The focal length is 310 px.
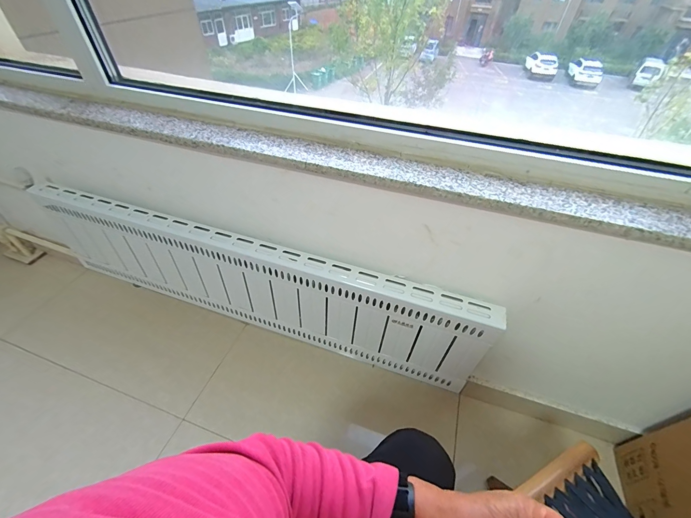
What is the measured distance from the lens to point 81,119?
783 mm

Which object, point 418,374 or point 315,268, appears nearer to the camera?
point 315,268

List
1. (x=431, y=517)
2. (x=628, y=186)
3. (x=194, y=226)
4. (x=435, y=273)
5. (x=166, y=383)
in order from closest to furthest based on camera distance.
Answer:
(x=431, y=517)
(x=628, y=186)
(x=435, y=273)
(x=194, y=226)
(x=166, y=383)

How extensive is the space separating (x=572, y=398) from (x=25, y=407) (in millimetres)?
1747

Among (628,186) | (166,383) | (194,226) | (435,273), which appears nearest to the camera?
(628,186)

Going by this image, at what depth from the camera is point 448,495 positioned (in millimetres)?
344

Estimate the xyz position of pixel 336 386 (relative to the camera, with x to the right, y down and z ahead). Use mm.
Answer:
(-31, 427, 1042)

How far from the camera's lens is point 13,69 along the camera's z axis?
973 mm

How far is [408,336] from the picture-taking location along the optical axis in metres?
0.795

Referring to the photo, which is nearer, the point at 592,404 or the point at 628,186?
the point at 628,186

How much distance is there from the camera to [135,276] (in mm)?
1108

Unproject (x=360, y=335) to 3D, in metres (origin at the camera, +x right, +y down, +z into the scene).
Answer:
(0.043, 0.216, 0.873)

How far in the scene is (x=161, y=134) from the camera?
725 millimetres

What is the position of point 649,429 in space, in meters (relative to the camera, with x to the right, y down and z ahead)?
(0.832, 0.467, 0.851)

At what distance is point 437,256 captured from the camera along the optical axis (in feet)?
2.375

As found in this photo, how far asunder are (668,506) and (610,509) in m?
0.403

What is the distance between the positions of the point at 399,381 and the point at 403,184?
73.5 centimetres

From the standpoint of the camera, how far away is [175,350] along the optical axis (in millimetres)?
1182

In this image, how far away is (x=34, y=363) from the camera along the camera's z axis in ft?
3.740

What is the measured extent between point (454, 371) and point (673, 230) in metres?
0.540

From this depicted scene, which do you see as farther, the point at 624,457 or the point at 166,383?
the point at 166,383

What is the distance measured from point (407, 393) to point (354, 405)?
0.599 feet

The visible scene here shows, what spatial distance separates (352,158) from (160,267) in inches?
29.37
